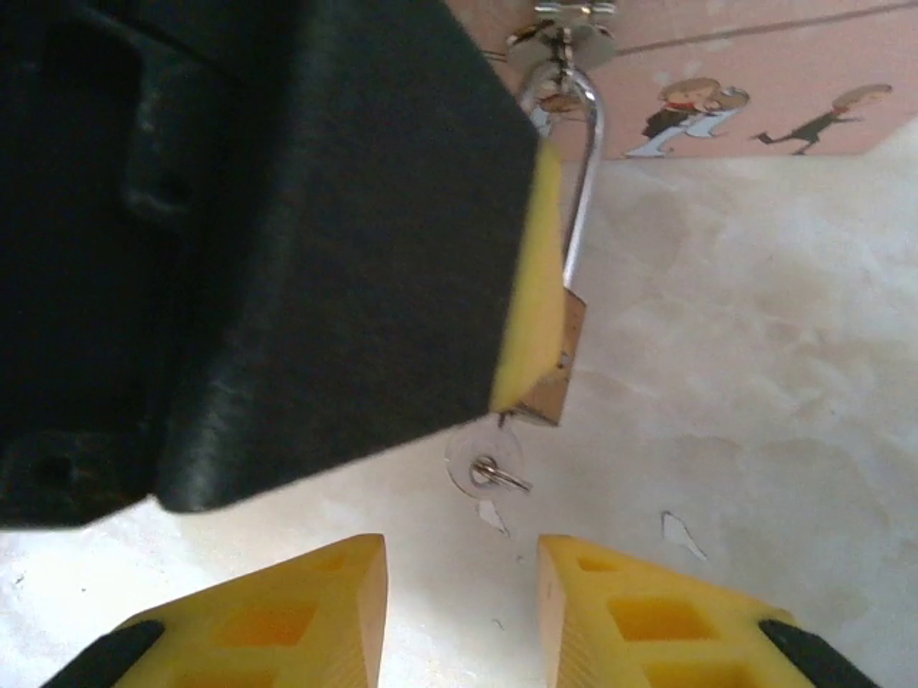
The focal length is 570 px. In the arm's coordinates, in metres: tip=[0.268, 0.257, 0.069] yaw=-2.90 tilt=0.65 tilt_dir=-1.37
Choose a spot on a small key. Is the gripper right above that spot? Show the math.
Small key: at (492, 470)
Spot straight below the gripper: (455, 523)
Gap right in the image ≈ 0.011 m
Gap up in the image ≈ 0.014 m
Image right, in the arm's axes = (cos(yaw), sin(yaw)) = (cos(-2.90), sin(-2.90)) = (-0.971, -0.239)
Image up, in the arm's axes = (-sin(yaw), cos(yaw)) = (0.239, -0.971)
Move = gap right · image right + gap up · image up = 0.011 · (-0.971, -0.239) + 0.014 · (0.239, -0.971) = (-0.007, -0.016) m
New position = tip + move = (0.268, 0.257) + (-0.007, -0.016) = (0.261, 0.241) m
Distance to move = √((-0.007)² + (-0.016)²) = 0.017 m
Lined up (within 0.02 m)? 0.017 < 0.02, so yes
